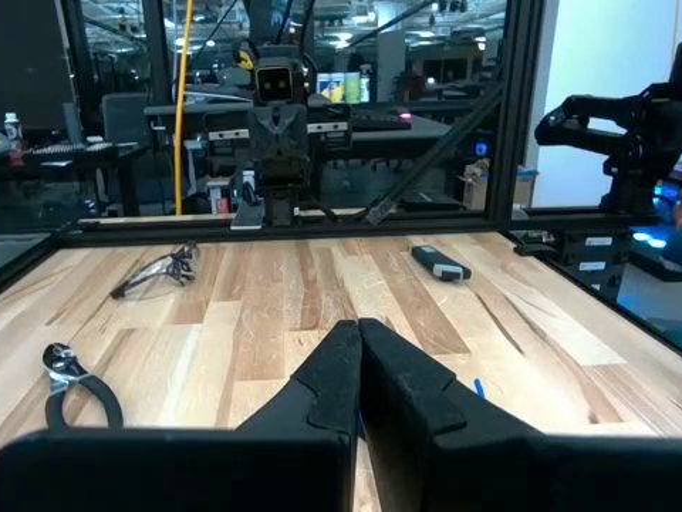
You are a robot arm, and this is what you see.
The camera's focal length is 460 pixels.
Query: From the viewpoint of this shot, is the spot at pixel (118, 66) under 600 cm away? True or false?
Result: true
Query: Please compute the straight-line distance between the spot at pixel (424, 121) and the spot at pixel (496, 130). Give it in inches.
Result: 17.7
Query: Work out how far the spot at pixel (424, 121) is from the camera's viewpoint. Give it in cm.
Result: 115.4
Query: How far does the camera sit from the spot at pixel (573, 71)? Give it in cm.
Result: 277.3
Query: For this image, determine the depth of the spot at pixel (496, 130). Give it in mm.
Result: 728
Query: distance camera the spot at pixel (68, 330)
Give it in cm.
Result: 47.7
